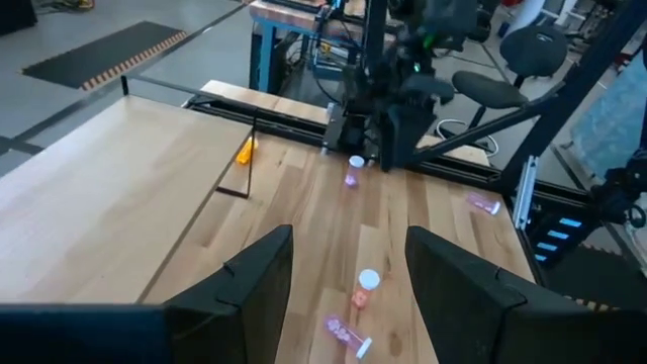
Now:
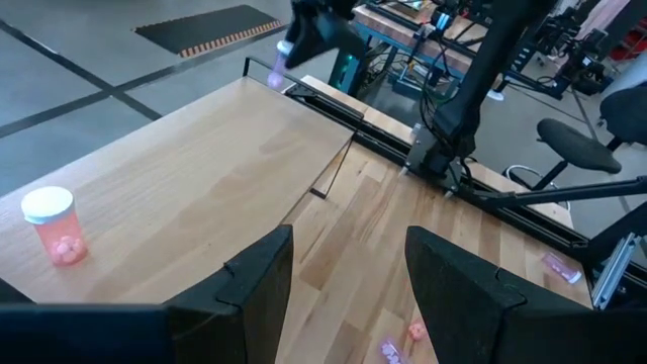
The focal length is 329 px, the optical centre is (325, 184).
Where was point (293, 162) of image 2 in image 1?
[190, 170]
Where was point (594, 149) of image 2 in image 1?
[503, 89]
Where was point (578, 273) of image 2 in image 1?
[498, 203]
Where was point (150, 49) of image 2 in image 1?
[45, 89]
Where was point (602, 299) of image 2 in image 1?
[521, 220]
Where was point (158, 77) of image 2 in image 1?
[63, 117]
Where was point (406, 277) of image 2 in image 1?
[342, 251]
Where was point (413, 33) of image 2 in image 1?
[315, 16]
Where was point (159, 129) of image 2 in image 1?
[29, 172]
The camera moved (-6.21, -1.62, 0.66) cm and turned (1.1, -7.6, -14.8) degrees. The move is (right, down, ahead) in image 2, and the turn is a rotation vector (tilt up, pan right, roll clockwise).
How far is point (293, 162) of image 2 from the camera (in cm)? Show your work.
Same point in image 1: (190, 170)
Lens distortion: small
Corrected for the turn = (190, 170) rotated by (-1.1, 7.6, 14.8) degrees = (245, 150)
Shift in x = 245 - 293 = -48 px
Pixels from centre = 245 - 325 = -80 px
Depth = (focal length * move right - pixels from centre * move ahead) / shift = (329 * (-6.21) - (-80) * 0.66) / (-48) = (-2043.09 - (-52.8)) / (-48) = -1990.29 / (-48) = 41.5 cm
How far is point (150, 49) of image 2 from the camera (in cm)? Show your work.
Same point in image 1: (45, 89)
Lens distortion: small
Corrected for the turn = (45, 89) rotated by (-1.1, 7.6, 14.8) degrees = (142, 47)
Shift in x = 142 - 150 = -8 px, too small to triangulate
Depth: about 236.7 cm
